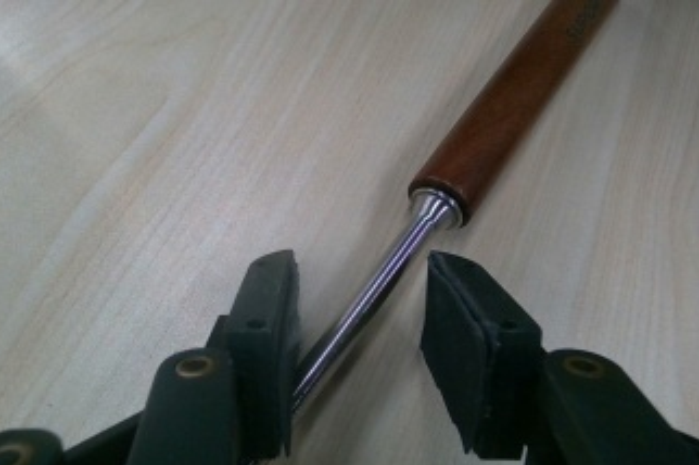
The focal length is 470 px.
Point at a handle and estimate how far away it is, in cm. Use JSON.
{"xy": [463, 168], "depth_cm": 10.8}
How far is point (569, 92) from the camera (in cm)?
15.0
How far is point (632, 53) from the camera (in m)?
0.16
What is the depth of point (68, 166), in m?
0.12
